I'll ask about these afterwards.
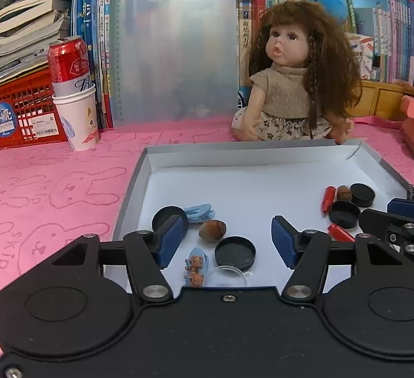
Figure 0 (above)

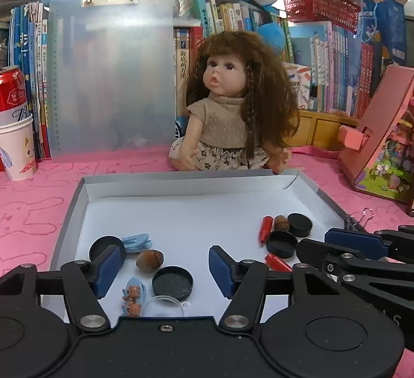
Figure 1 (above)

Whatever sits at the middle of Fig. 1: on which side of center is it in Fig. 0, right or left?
right
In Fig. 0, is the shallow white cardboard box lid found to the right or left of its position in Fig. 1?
right
